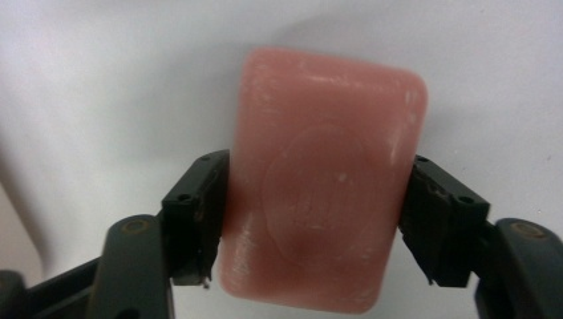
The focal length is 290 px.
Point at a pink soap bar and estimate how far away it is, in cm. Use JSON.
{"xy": [325, 198], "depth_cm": 7.0}
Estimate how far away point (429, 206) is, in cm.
7.3
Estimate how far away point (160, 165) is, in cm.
11.0
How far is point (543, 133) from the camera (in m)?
0.108
